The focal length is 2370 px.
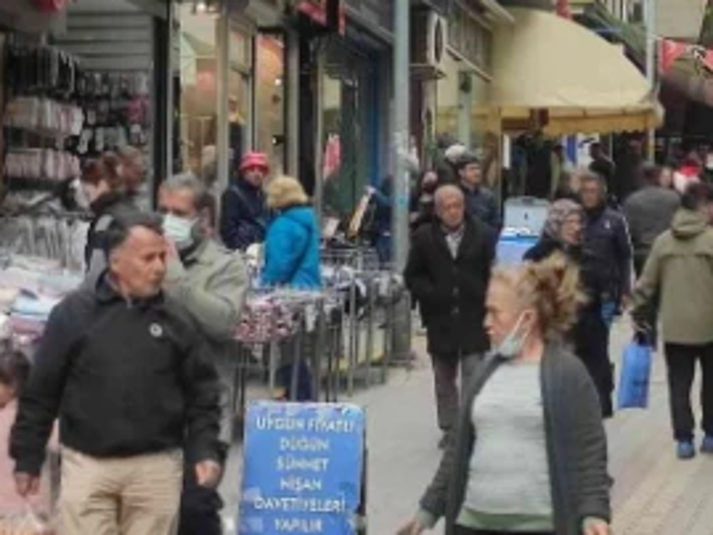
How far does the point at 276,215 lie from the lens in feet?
52.4

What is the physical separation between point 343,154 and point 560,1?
1088 cm

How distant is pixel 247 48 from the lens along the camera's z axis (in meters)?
23.5

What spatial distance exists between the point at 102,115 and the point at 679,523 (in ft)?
28.8

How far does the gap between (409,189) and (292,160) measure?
7.81 ft

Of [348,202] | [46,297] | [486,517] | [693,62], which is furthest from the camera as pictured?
[693,62]

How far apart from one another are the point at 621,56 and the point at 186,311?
24.7m

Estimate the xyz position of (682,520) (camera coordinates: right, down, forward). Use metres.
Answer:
(1.66, 1.29, 11.98)

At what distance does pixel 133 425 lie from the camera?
7.88m

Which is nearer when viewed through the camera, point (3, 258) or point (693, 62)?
point (3, 258)

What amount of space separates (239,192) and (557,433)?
36.4 feet

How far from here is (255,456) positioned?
8374 millimetres

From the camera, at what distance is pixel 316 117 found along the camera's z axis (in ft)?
84.9

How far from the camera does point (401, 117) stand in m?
22.2

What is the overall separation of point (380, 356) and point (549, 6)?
64.9 feet

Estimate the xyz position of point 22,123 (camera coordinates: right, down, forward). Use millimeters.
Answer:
(-2416, -1047, 17539)

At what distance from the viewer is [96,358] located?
7922 millimetres

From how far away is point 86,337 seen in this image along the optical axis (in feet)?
26.1

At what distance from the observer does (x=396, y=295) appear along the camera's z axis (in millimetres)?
18830

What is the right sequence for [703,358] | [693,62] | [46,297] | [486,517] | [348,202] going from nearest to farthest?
[486,517] < [46,297] < [703,358] < [348,202] < [693,62]

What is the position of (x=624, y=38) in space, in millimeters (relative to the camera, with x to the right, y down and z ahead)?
(5095, -4378, 45023)

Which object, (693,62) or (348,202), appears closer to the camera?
(348,202)

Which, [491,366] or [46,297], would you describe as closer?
[491,366]
